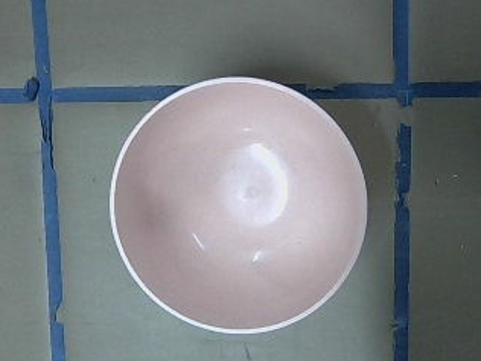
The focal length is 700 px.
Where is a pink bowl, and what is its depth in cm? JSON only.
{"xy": [238, 183], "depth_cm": 46.6}
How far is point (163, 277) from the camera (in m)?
0.432
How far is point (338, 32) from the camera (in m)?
0.454
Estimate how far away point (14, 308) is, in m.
0.498
